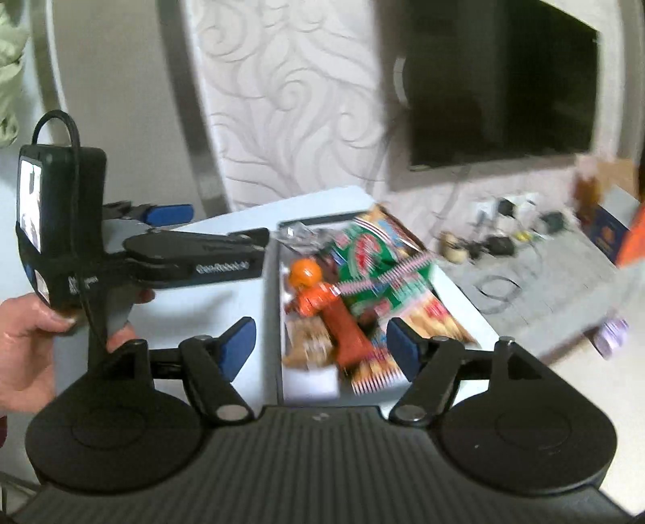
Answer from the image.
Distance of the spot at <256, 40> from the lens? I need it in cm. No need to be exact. 53 cm or so.
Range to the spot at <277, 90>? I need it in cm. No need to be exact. That's 61 cm.
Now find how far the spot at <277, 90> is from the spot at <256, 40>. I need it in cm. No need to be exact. The distance is about 13 cm.
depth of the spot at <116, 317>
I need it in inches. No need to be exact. 5 in, roughly.
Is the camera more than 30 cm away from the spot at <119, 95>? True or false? true
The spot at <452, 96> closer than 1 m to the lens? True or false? true
